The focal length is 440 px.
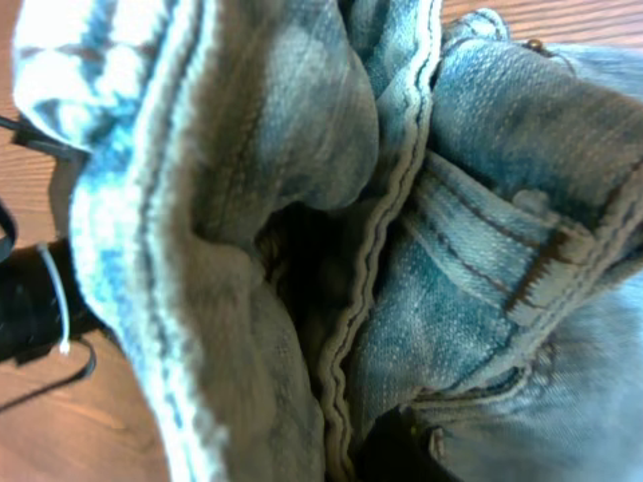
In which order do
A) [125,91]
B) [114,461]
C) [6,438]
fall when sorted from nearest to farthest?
1. [125,91]
2. [114,461]
3. [6,438]

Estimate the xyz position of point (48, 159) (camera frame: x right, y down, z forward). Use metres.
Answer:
(-0.287, -0.085, 0.453)

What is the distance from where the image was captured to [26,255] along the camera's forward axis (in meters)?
0.225

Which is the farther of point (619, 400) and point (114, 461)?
point (114, 461)

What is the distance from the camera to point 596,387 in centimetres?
20.2

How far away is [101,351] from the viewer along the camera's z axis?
439 millimetres

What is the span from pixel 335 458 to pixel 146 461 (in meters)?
0.424

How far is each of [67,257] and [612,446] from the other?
29.1cm

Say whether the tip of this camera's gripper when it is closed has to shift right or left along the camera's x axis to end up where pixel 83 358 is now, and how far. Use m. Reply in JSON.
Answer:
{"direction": "left", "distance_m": 0.251}

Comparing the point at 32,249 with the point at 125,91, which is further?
the point at 32,249

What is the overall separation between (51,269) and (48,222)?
0.286 metres

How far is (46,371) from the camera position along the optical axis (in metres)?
0.501

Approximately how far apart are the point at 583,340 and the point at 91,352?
437 mm

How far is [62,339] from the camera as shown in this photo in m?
0.236

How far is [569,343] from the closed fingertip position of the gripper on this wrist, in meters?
0.156

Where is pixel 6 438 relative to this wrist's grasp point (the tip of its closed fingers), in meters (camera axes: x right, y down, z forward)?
(-0.421, 0.229, 0.480)

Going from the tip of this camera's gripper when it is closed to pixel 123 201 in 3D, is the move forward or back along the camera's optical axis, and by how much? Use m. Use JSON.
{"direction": "back", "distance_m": 0.041}

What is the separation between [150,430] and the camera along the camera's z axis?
41.1 cm

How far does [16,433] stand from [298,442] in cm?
66.3

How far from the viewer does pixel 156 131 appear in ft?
0.179

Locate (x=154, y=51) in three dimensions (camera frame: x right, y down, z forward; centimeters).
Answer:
(-2.1, -2.4, 5.4)

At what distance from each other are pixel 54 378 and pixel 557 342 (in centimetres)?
52.0

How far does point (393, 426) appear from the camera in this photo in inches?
2.71

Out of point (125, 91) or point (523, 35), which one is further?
point (523, 35)

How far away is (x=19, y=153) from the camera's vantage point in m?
0.484

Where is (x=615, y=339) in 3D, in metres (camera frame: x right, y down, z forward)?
(0.137, 0.046, 0.201)

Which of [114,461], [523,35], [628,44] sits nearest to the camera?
[628,44]
